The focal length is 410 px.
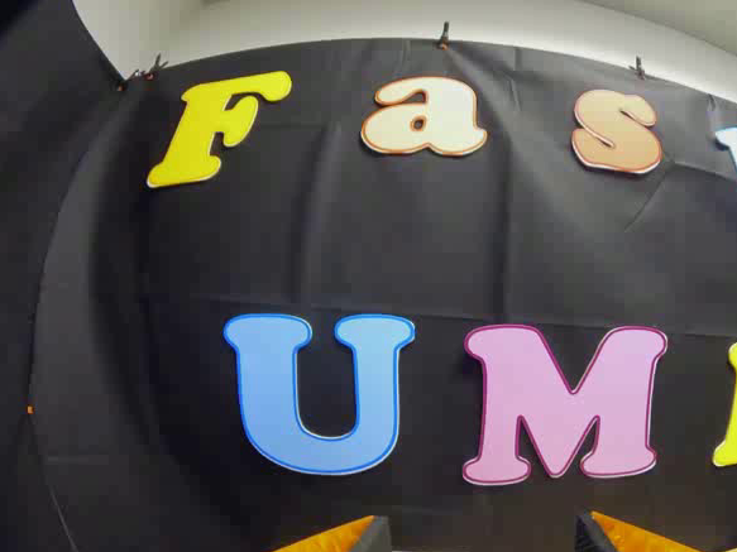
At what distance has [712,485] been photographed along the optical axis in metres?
0.473

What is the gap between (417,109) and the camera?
738 millimetres

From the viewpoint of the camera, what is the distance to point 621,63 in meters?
0.721

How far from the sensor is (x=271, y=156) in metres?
0.743

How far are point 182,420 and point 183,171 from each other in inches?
21.46

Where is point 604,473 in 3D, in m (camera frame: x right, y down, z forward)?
(0.396, 0.388, 0.531)

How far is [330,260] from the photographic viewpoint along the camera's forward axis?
687 mm

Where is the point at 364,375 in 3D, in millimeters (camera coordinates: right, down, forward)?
(-10, 181, 639)

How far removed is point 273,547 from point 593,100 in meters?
1.239

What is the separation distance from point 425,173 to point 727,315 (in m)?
0.653

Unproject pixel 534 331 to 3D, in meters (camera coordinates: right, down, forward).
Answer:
(0.266, 0.100, 0.607)

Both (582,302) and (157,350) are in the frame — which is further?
(157,350)

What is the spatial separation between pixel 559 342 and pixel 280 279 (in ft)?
1.597

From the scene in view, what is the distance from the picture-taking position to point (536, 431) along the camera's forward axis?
1.880 ft

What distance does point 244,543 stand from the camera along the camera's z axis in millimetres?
642

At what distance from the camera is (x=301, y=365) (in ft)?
2.170

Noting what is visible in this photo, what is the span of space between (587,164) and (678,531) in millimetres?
882

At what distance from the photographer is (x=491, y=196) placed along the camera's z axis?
0.672 metres

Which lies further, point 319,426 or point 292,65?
point 292,65

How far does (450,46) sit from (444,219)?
50.9 centimetres

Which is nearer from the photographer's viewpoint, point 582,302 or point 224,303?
point 582,302
